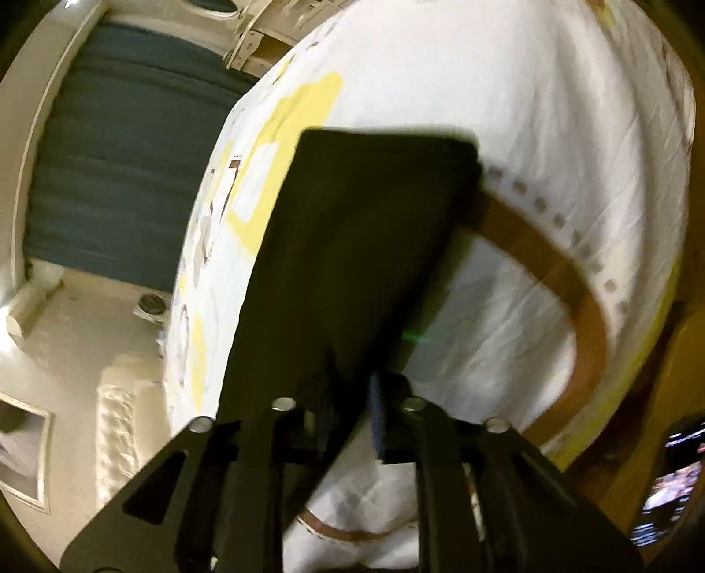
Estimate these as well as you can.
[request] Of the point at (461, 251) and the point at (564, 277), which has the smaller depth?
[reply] The point at (564, 277)
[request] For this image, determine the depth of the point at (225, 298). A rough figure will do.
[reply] Around 343 millimetres
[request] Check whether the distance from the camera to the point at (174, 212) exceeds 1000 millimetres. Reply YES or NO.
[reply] YES
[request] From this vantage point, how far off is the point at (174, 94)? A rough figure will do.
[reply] Around 1820 millimetres
